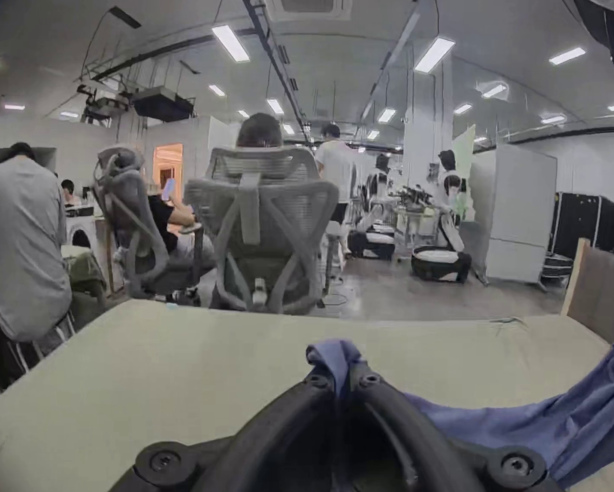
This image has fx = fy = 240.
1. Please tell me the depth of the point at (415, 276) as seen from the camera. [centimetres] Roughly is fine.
269
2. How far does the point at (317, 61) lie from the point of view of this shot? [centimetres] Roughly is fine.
563
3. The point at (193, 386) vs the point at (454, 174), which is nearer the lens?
point at (193, 386)
